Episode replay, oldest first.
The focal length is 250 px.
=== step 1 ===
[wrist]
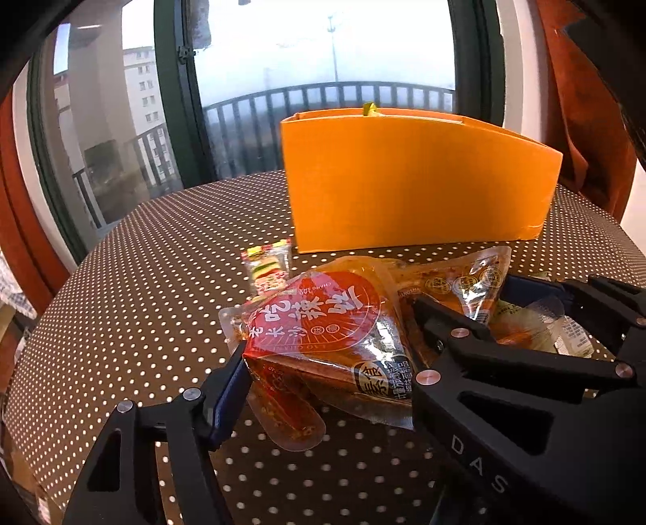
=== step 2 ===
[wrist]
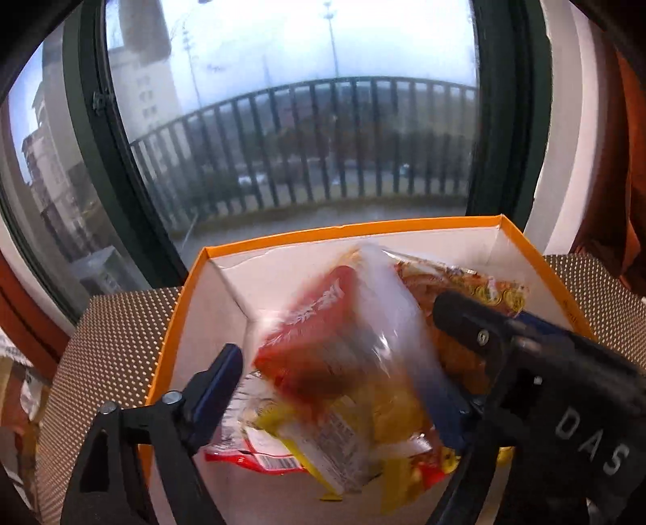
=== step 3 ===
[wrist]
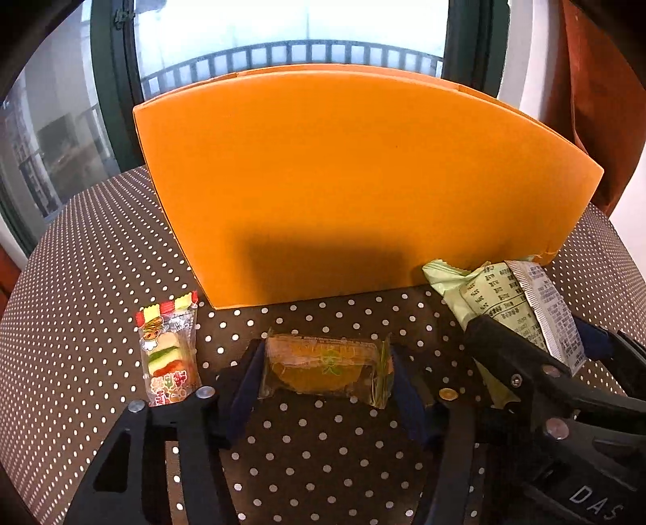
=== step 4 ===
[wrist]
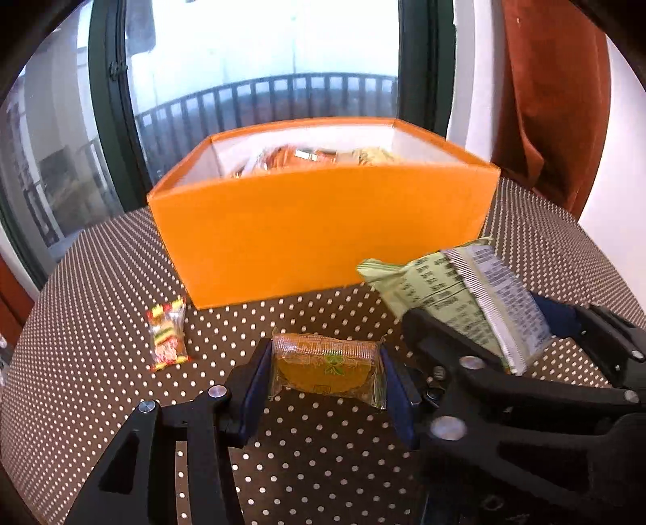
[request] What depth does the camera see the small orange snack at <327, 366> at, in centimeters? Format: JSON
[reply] {"value_cm": 10.9}
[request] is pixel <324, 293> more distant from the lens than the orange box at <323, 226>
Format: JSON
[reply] {"value": true}
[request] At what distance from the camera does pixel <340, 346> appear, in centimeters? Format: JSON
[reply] {"value_cm": 10.9}
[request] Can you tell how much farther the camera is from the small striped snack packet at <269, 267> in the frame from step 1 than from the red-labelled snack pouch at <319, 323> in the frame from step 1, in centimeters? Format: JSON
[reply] {"value_cm": 8.6}
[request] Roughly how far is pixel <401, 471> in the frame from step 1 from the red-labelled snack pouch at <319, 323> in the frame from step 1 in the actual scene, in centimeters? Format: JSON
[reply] {"value_cm": 8.7}
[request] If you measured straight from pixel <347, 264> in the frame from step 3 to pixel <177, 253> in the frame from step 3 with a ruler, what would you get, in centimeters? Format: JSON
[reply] {"value_cm": 13.1}
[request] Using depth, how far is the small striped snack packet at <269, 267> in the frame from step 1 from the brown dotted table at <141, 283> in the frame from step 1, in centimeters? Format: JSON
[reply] {"value_cm": 16.5}
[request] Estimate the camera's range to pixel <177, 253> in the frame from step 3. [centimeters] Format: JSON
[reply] {"value_cm": 16.5}
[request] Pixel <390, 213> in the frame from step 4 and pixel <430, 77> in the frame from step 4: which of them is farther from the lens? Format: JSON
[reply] {"value": "pixel <430, 77> in the frame from step 4"}
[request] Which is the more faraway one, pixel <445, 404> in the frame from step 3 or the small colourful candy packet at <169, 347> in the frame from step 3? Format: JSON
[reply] {"value": "small colourful candy packet at <169, 347> in the frame from step 3"}
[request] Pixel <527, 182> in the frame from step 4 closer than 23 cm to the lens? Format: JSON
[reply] {"value": false}
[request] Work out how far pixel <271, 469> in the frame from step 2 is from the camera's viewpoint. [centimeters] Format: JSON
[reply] {"value_cm": 13.8}
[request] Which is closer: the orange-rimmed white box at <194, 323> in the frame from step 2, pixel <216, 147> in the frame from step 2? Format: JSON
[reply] {"value": "orange-rimmed white box at <194, 323> in the frame from step 2"}
